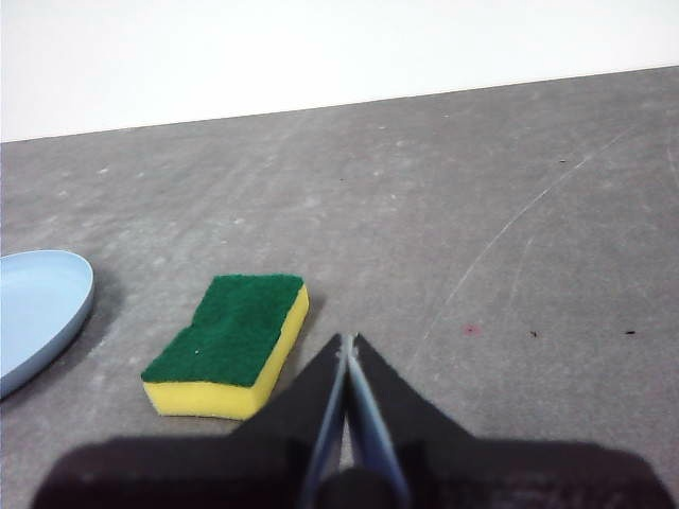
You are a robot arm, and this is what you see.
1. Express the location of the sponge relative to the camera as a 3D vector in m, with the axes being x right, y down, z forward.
[-0.072, 0.065, 0.264]
